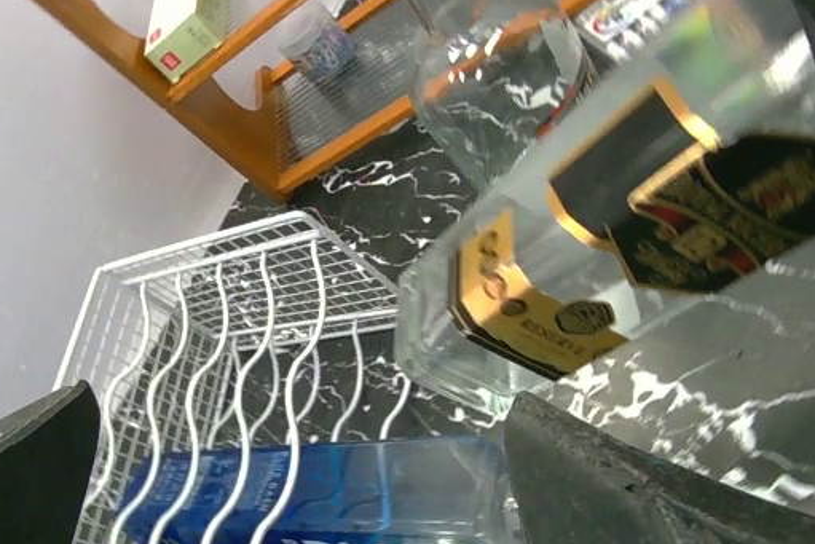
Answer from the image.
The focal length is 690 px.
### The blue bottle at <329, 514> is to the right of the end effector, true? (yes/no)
Yes.

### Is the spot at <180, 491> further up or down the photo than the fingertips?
Down.

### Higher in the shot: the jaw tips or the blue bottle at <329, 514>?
The jaw tips.

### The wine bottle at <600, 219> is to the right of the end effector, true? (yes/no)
Yes.

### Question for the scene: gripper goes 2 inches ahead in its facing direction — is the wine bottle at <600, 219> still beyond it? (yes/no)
Yes.

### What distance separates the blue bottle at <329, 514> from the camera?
14.8 inches.

